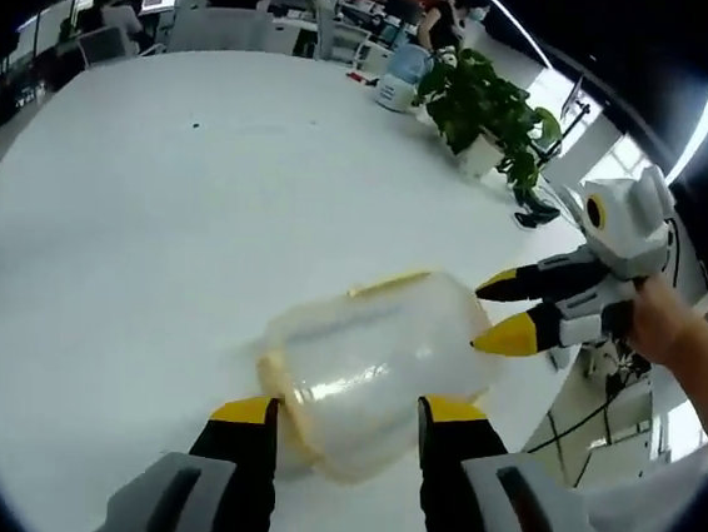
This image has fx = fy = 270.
camera range to the potted plant located at x=489, y=117: 441 mm
the surface at x=525, y=336 camera depth: 180 mm
more distant of the surface at x=384, y=173 / the white table located at x=153, y=223: The surface at x=384, y=173
lens-to-surface at x=168, y=227 distance: 215 mm
the surface at x=485, y=268 rearward offset from the surface at x=260, y=238: 131 mm
the surface at x=482, y=69 distance from lens: 416 mm
range the white table located at x=153, y=223 to the potted plant located at x=489, y=117: 604 mm
